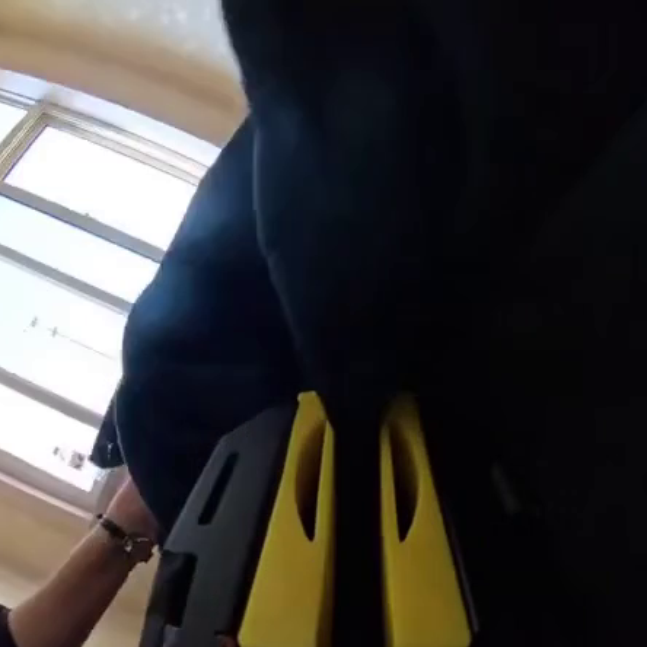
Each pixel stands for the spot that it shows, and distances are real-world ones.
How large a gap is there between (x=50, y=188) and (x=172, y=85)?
82.0cm

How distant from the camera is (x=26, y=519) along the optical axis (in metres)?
1.279

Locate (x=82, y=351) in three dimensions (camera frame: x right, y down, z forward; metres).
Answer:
(-1.108, 0.088, 1.702)

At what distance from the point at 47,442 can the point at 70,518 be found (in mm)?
363

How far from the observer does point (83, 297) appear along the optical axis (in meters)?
1.761

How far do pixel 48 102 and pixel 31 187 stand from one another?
0.548m

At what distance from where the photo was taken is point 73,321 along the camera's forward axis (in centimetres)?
172.5

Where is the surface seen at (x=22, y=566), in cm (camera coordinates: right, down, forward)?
(-126.7, 90.7, 120.4)

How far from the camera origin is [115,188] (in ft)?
6.462

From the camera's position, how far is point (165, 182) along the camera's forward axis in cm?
206.5

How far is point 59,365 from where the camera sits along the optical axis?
165.0 centimetres

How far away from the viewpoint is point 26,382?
61.73 inches

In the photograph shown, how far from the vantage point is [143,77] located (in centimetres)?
190.9

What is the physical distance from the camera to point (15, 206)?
1776mm

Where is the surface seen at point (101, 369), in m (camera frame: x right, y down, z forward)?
(-1.015, 0.172, 1.708)
